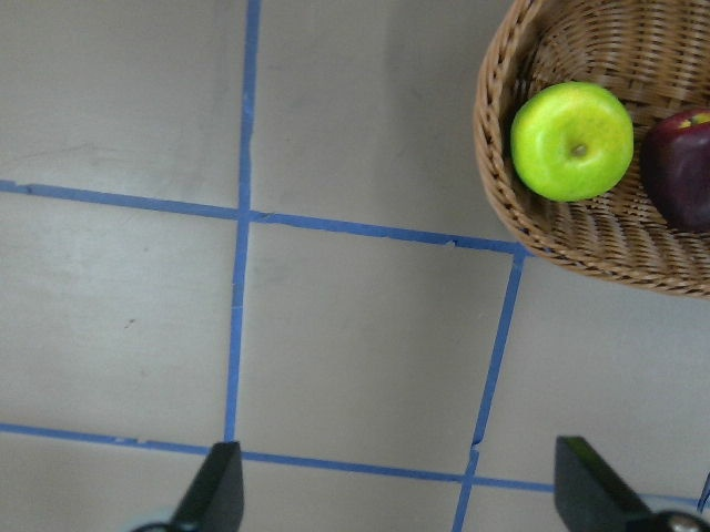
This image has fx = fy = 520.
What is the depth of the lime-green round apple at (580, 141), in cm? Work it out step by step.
Real size ≈ 7.9 cm
Opposite edges: (511, 141), (632, 141)
Size in pixels = 632 - 511 = 121 px
Distance = focal length × real size / size in pixels = 520 × 7.9 / 121 = 34.0 cm
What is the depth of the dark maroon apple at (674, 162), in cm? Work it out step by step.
Real size ≈ 7.9 cm
Opposite edges: (674, 115), (674, 226)
Size in pixels = 226 - 115 = 111 px
Distance = focal length × real size / size in pixels = 520 × 7.9 / 111 = 37.0 cm
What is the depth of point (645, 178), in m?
0.385
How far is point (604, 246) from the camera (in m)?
0.397
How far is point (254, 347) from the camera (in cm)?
46.7
